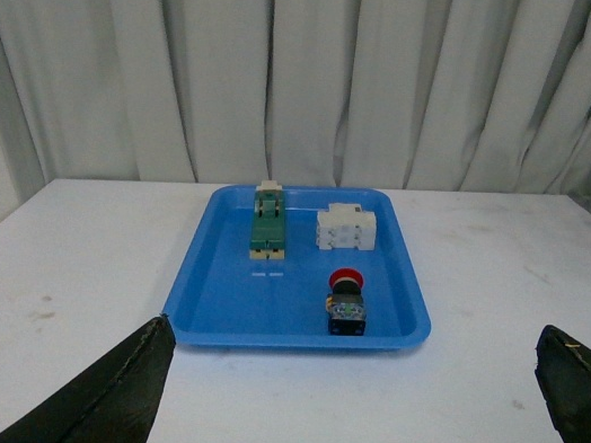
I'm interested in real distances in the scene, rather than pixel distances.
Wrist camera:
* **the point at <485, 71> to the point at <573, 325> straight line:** 37 cm
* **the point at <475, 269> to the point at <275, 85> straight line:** 37 cm
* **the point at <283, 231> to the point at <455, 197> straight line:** 33 cm
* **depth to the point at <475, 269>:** 56 cm
